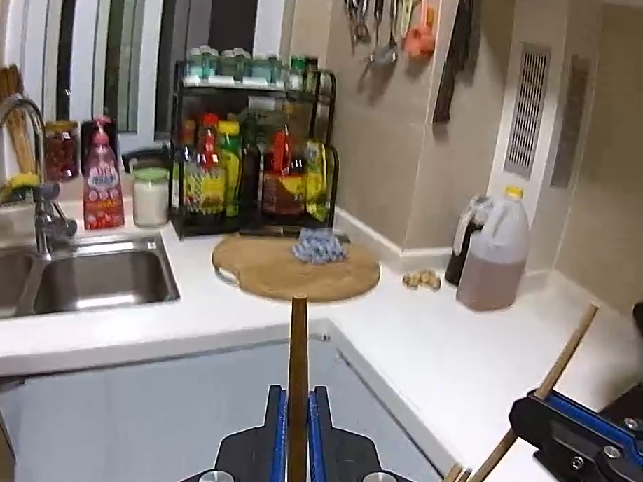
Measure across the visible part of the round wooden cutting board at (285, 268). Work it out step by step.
True size ~ 33.5 cm
Edge pixels: (213, 263), (379, 276)
Size in pixels = sqrt((379 - 213)**2 + (276 - 263)**2) = 167 px
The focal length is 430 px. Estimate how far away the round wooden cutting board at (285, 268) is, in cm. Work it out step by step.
Depth = focal length * true size / size in pixels = 430 * 33.5 / 167 = 86.3 cm
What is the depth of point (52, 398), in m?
0.53
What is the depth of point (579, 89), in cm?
69.4
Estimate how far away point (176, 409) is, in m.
0.55
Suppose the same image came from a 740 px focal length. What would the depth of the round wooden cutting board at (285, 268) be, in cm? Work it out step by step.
Depth = focal length * true size / size in pixels = 740 * 33.5 / 167 = 148.4 cm
